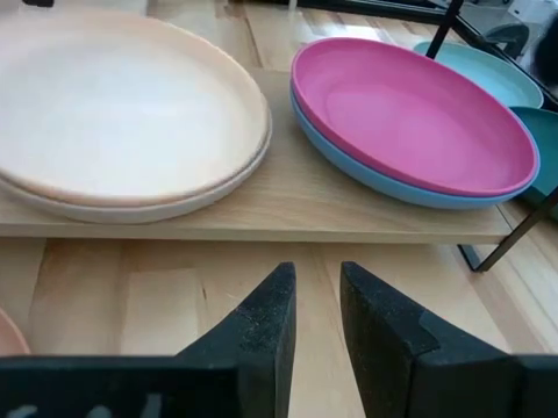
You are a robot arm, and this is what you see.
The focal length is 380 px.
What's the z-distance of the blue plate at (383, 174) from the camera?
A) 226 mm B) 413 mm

A)

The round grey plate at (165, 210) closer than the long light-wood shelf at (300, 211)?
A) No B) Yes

B)

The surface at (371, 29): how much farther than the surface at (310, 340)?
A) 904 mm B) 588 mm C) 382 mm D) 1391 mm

C)

